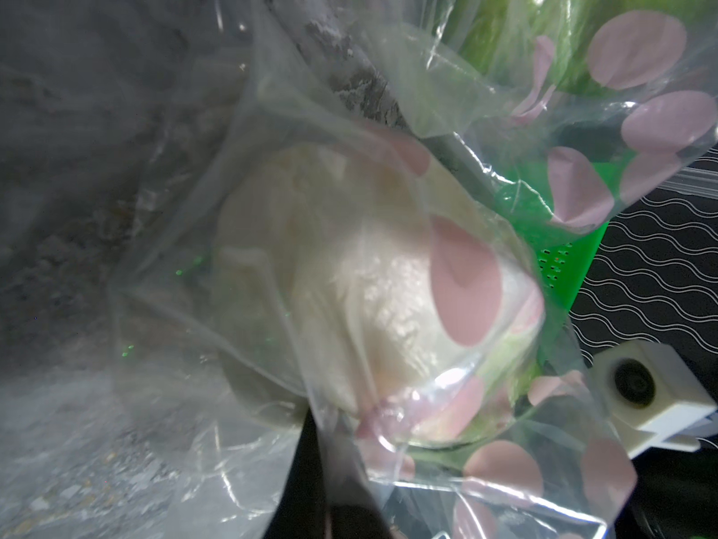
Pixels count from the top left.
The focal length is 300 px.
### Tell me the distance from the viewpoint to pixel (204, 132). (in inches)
3.2 in

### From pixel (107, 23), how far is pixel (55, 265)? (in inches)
2.1 in

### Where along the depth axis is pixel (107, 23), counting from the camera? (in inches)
2.3 in

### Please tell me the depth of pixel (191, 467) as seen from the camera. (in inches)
5.0 in

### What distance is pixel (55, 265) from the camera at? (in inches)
2.6 in

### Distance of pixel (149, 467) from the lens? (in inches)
4.3 in

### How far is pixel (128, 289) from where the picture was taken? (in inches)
3.2 in

